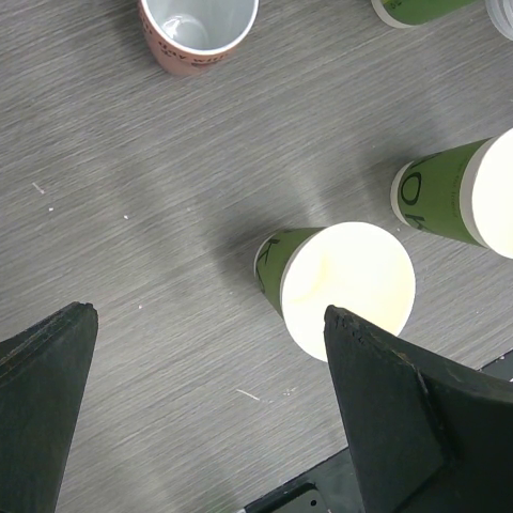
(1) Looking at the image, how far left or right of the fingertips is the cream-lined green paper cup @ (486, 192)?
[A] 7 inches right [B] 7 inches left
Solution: A
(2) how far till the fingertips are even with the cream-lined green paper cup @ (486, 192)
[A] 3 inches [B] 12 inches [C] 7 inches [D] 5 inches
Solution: D
